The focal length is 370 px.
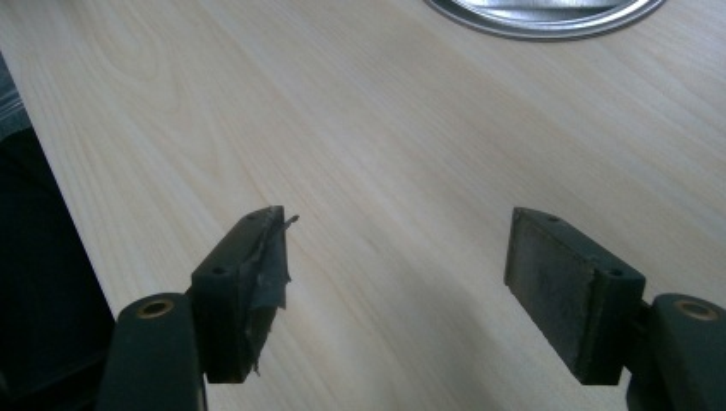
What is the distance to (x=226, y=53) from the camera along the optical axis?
201 mm

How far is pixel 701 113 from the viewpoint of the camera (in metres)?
0.155

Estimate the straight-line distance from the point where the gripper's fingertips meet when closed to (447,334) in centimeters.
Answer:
4.7

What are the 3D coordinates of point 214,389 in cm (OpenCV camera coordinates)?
(-4.6, 5.8, 11.6)

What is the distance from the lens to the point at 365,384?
0.411 ft

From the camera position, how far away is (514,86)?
0.172m

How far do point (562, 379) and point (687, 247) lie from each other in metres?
0.068

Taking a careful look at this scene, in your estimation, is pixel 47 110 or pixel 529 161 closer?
pixel 529 161

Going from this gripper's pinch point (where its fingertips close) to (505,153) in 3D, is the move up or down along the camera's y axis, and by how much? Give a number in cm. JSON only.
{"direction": "up", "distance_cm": 2.9}

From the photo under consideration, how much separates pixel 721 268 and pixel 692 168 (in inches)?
1.58

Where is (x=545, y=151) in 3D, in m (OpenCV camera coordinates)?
(0.077, -0.023, 0.156)

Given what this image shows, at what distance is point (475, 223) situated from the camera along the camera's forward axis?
14.5 cm

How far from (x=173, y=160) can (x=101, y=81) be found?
7.6 centimetres

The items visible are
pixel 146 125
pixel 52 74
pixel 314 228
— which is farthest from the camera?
pixel 52 74

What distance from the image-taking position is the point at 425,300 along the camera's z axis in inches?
5.31

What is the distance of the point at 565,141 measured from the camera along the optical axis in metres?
0.157

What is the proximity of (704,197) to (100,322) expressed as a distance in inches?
10.90

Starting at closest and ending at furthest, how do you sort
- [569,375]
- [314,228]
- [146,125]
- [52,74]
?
[569,375] < [314,228] < [146,125] < [52,74]

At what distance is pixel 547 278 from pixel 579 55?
14.2 cm

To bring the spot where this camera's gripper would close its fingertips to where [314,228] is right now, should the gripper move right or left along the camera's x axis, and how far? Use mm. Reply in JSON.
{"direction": "left", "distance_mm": 28}

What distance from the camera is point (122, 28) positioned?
21.9 centimetres

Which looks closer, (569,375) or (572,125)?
(569,375)

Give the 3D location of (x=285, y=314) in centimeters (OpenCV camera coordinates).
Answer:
(-2.9, 4.0, 13.8)

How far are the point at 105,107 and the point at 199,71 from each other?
52 mm

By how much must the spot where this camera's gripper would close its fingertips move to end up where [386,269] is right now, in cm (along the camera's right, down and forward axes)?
(0.0, 1.8, 2.9)

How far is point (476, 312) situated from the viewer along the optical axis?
0.131m
